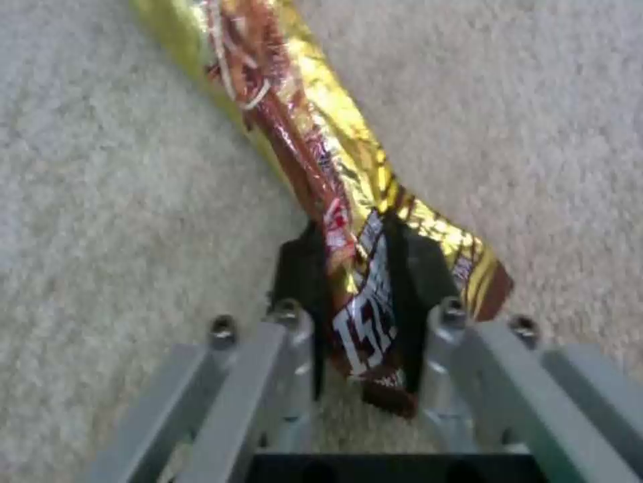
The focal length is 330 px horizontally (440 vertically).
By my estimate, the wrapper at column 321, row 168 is 11 cm from the camera.
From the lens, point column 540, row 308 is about 12 cm away.
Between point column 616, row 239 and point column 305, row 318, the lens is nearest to point column 305, row 318.
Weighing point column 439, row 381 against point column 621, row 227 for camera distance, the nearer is point column 439, row 381.
